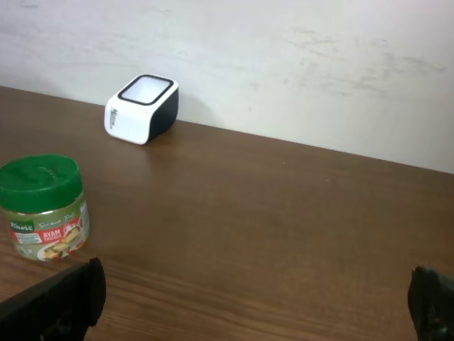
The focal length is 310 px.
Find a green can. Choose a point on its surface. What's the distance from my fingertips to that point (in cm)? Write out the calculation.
Where the fingertips would meet: at (248, 282), depth ≈ 9.5 cm
Green can: at (38, 180), depth ≈ 26.7 cm
Ahead = object depth - fingertip depth = 26.7 - 9.5 = 17.2 cm
Right of the fingertips ≈ -18.4 cm
Down from the fingertips ≈ -2.5 cm
Distance = sqrt(ahead^2 + right^2 + down^2) = sqrt(17.2^2 + (-18.4)^2 + (-2.5)^2) = 25.3 cm
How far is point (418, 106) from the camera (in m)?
0.563
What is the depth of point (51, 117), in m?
0.573
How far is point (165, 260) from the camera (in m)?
0.318
